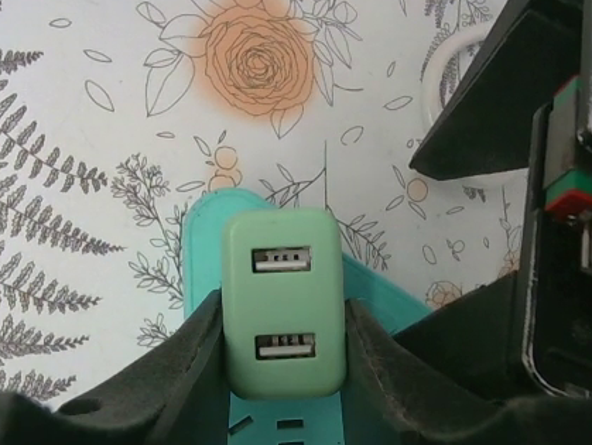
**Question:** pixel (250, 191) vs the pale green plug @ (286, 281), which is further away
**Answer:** pixel (250, 191)

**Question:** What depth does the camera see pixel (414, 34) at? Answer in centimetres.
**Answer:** 22.6cm

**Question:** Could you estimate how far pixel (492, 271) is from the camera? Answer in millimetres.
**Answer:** 227mm

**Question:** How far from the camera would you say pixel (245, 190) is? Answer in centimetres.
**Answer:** 17.9cm

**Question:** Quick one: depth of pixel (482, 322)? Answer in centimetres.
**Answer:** 10.0cm

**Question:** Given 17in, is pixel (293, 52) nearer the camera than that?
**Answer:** yes

